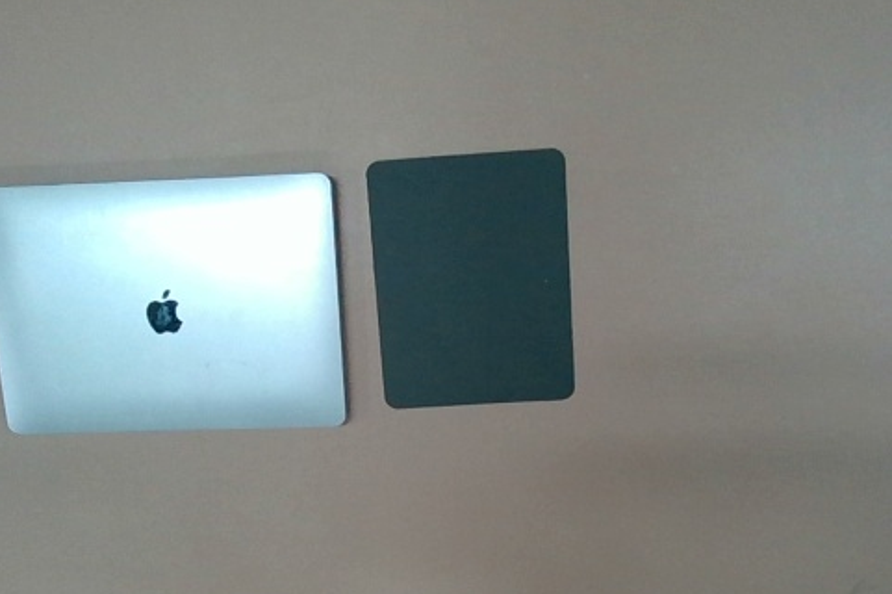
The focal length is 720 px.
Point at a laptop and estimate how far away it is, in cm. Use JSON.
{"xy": [160, 305], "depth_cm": 61.1}
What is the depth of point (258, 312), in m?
0.609
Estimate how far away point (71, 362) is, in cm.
62.4
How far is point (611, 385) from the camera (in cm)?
61.9
